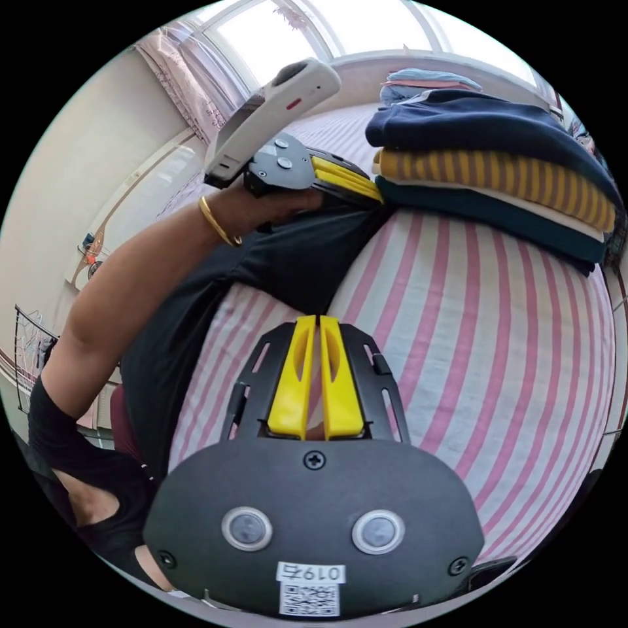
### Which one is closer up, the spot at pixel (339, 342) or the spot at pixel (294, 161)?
spot at pixel (339, 342)

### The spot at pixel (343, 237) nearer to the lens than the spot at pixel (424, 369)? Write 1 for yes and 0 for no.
0

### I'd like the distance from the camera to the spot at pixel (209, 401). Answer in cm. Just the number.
19.8

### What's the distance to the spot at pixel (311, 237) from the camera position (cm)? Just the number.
23.0

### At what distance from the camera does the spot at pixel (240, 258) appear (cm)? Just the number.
27.0

